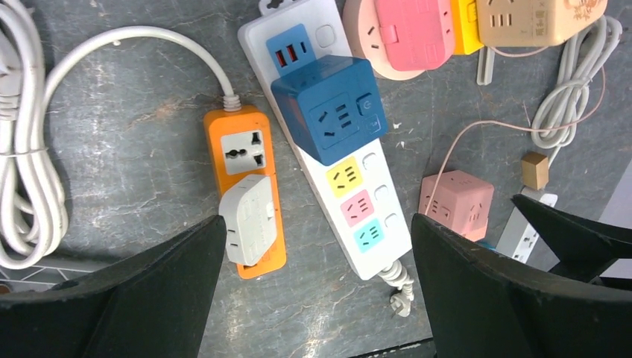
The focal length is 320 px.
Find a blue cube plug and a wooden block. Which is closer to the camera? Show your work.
Blue cube plug: pixel (326, 93), depth ≈ 21.3 cm
Wooden block: pixel (533, 159), depth ≈ 47.0 cm
Depths: 21.3 < 47.0
Closer: blue cube plug
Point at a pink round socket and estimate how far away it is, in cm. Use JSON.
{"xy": [361, 22], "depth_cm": 26.7}
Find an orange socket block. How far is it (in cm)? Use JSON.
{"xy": [224, 123], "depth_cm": 25.0}
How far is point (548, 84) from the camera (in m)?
0.444
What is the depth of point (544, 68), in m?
0.428
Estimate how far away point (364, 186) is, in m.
0.332
